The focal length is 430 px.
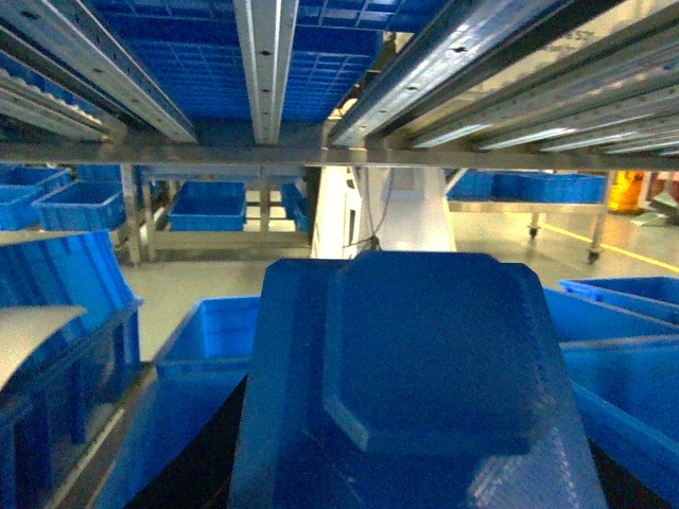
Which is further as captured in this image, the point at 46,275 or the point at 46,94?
the point at 46,275

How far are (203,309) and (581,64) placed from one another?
0.795 meters

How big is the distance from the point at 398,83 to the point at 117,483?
1.402 feet

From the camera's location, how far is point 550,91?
0.473m

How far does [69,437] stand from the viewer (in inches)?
24.17

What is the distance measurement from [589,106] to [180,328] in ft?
2.360

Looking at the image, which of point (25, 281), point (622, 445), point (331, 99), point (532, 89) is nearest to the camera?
point (622, 445)

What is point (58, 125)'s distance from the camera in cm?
71.9

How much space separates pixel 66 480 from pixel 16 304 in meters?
0.244

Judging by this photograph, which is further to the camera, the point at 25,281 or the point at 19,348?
the point at 25,281

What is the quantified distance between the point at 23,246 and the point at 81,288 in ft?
0.447

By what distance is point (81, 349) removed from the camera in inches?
24.43

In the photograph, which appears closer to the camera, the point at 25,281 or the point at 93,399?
the point at 25,281

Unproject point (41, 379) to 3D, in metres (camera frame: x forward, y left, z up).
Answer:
(0.514, 0.372, -0.139)

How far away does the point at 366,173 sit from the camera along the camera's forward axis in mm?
1326

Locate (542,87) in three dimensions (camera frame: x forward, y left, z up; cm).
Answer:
(47.2, -21.3, 19.7)

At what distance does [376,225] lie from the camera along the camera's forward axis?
4.416 ft

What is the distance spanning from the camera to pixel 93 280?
29.85 inches

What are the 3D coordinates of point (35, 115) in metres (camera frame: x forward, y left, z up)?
(0.663, 0.489, 0.234)

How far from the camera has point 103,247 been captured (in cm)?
82.5

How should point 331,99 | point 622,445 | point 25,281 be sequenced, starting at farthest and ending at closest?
point 331,99
point 25,281
point 622,445

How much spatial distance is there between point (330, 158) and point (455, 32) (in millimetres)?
584

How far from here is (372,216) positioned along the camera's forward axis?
4.403 feet
